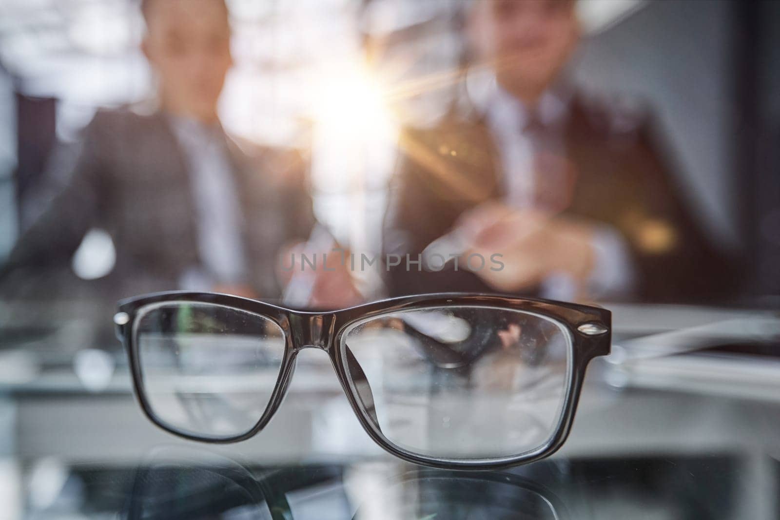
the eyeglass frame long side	13.8 cm
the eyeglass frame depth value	13.5 cm
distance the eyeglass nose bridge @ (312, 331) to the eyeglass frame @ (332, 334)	0.7 cm
